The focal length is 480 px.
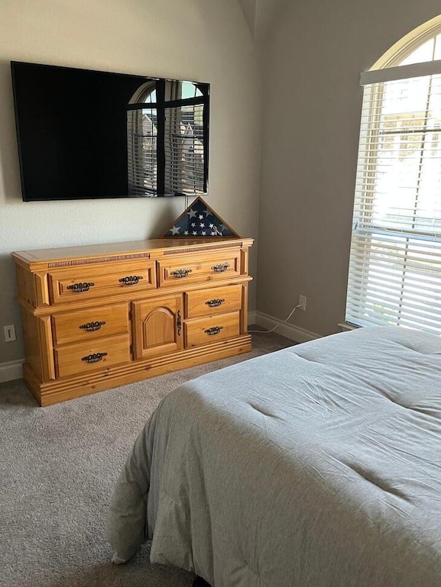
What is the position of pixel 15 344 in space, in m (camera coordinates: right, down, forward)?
(-1.34, 0.34, 3.14)

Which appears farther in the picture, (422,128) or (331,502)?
(422,128)

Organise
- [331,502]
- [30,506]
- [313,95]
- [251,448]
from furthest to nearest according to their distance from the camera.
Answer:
[313,95] > [30,506] > [251,448] > [331,502]

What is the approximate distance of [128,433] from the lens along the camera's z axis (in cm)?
256

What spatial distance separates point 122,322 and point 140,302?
17 cm

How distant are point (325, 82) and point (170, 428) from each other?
282 cm

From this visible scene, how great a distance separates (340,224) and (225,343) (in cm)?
119

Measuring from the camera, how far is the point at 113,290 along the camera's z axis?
2956 mm

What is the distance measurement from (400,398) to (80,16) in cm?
287

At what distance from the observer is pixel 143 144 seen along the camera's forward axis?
10.9 ft

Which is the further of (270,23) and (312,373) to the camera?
(270,23)

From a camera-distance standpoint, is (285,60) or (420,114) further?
(285,60)

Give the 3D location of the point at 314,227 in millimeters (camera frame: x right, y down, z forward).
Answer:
(704, -498, 3646)

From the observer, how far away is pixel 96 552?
1.77 meters

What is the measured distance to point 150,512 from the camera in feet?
5.33

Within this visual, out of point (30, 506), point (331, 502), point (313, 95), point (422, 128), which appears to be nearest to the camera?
point (331, 502)

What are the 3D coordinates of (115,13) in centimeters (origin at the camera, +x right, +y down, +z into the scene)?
(-67, -179, 308)

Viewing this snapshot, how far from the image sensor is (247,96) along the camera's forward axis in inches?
151

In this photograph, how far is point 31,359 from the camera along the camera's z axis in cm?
299

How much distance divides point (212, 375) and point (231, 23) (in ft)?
9.93

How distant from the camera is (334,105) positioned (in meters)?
3.35

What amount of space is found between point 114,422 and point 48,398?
458 millimetres

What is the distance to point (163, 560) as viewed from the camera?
1462 millimetres
